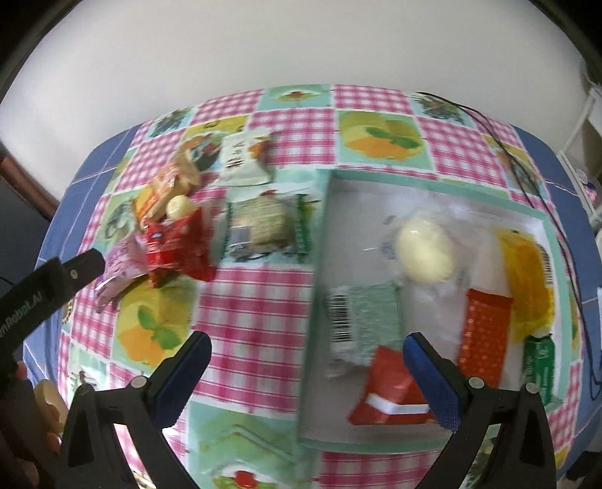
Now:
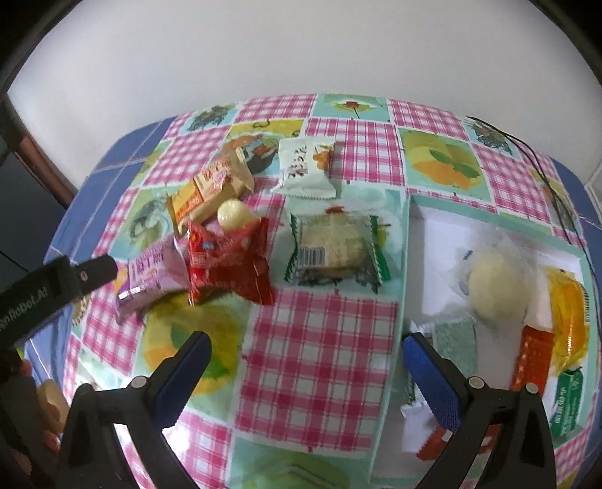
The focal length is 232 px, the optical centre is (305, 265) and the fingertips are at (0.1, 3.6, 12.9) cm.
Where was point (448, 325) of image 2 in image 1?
[364, 288]
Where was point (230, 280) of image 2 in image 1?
[174, 262]
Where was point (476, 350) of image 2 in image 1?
[401, 313]
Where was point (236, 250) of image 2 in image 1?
[177, 236]
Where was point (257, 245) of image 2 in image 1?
[197, 231]
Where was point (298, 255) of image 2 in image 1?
[231, 236]
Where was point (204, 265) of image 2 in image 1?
[154, 251]
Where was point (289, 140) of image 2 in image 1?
[232, 135]
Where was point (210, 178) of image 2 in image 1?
[163, 179]
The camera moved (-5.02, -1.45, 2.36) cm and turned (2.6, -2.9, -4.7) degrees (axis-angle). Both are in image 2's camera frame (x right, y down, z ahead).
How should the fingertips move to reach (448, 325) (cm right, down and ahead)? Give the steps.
Same point in image 1: (364, 288)
Lens distortion: too large to triangulate
Estimated depth ≈ 13.4 cm
Right of the camera ≈ 9.9 cm
Down from the camera ≈ 4.2 cm
Offset = (right, down, depth) − fingertips = (9.9, 4.2, 13.4) − (0.1, 3.6, 12.9) = (9.8, 0.6, 0.5) cm
Would closing now pinch that exact spot? no
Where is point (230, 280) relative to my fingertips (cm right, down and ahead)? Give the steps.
Same point in image 1: (174, 262)
Lens distortion: too large to triangulate
Estimated depth ≈ 16.0 cm
Right of the camera ≈ -5.4 cm
Down from the camera ≈ 1.1 cm
Offset = (right, down, depth) − fingertips = (-5.4, 1.1, 16.0) − (0.1, 3.6, 12.9) = (-5.5, -2.5, 3.1) cm
Would closing now pinch that exact spot? no
